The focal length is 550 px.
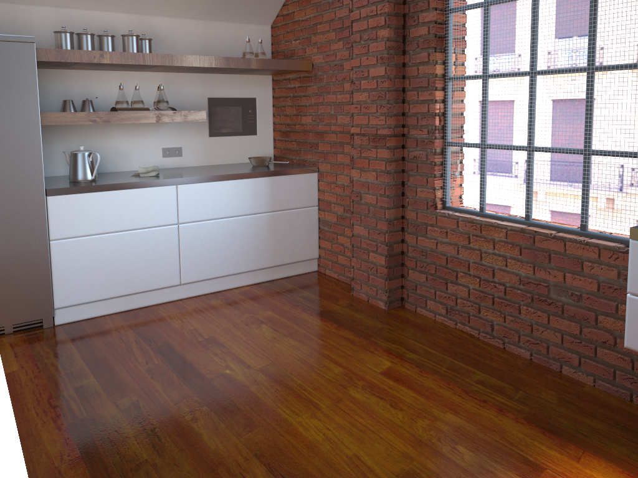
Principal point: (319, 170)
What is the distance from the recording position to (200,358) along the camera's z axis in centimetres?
295

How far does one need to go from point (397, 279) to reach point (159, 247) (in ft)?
5.33

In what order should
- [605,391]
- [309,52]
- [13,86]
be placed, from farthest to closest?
[309,52], [13,86], [605,391]

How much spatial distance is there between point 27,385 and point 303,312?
1.62 meters

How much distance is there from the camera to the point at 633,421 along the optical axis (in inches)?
91.2

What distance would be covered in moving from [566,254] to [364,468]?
142cm

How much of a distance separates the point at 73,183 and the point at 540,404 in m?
2.95

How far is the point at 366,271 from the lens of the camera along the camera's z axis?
3798 mm

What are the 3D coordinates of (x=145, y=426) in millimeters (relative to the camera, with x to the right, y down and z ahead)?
(-735, 1085, 2322)

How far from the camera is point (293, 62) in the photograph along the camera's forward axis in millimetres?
4269

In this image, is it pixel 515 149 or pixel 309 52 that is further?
pixel 309 52

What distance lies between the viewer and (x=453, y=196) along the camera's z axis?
11.5ft

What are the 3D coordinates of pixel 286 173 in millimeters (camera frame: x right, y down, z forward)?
(-249, 30, 4255)

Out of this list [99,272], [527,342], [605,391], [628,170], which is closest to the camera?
[605,391]

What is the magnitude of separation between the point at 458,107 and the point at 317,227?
1.61m

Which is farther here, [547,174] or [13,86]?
[547,174]

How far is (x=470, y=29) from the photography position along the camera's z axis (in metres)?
6.90

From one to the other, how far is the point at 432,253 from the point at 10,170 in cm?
257

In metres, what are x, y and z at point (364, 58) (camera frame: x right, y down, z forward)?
(0.30, -0.74, 3.63)

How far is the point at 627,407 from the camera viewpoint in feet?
7.95

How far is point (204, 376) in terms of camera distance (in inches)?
108

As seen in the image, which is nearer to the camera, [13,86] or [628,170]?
[13,86]

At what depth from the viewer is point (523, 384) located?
263 centimetres
